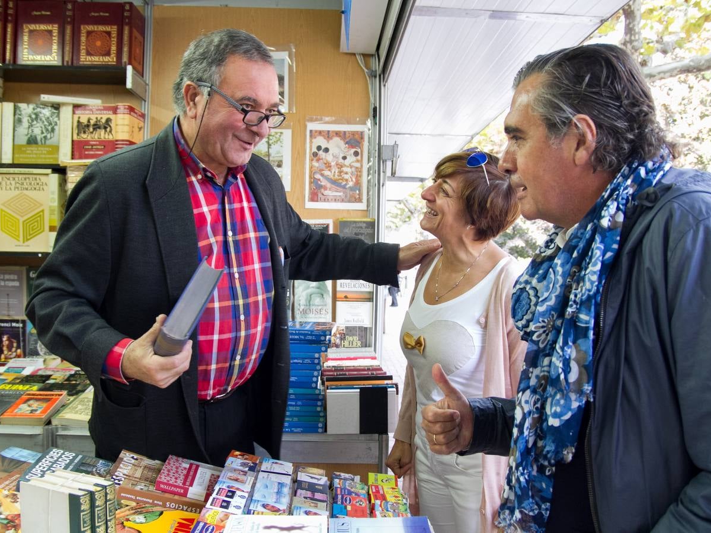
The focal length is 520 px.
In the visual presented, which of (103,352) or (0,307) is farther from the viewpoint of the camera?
(0,307)

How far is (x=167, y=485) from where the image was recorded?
3.88 feet

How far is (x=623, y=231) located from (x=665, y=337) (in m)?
0.19

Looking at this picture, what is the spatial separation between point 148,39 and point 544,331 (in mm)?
2858

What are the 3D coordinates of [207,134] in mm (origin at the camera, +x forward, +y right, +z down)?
(1562, -450, -403)

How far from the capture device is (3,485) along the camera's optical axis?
109cm

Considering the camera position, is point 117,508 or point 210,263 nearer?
point 117,508

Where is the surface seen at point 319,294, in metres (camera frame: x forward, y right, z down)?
(2.99, -0.21, 0.16)

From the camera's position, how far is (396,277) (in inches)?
81.5

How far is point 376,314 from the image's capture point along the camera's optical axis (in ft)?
9.90

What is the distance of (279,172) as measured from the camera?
2.97 meters

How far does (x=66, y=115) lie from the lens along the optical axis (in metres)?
2.73

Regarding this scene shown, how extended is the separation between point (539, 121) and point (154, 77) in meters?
2.62

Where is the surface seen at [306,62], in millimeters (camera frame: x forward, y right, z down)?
(2971, -283, -1179)

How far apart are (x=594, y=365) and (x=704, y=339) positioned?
16 cm

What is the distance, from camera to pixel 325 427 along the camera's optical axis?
2.00 meters

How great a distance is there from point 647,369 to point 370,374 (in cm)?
136

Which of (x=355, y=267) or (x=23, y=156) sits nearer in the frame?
(x=355, y=267)

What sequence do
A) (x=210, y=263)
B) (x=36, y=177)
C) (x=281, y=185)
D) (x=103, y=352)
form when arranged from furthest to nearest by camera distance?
(x=36, y=177) > (x=281, y=185) > (x=210, y=263) > (x=103, y=352)

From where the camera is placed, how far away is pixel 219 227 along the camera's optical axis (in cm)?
161

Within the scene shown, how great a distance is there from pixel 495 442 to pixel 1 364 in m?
2.68

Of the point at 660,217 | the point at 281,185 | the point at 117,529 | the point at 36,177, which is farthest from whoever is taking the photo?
the point at 36,177

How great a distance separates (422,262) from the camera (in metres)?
2.10
